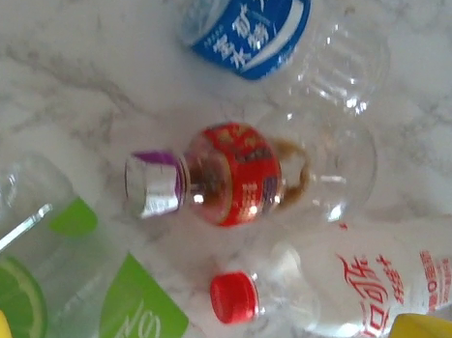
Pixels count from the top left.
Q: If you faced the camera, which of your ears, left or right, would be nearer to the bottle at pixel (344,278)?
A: left
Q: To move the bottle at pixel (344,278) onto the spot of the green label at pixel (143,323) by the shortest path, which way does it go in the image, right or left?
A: left
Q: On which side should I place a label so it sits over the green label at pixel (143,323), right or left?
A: left
